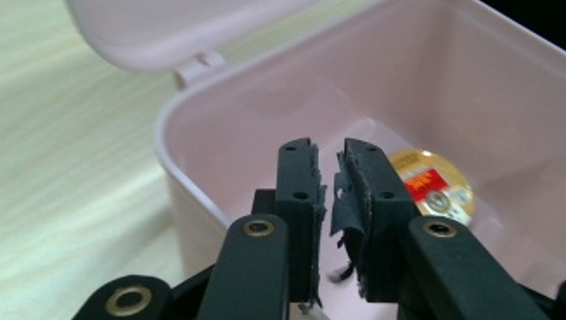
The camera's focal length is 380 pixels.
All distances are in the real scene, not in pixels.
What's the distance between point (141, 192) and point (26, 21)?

20.9 centimetres

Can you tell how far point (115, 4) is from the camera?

12.7 centimetres

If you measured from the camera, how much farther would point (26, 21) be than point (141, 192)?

7.8 centimetres

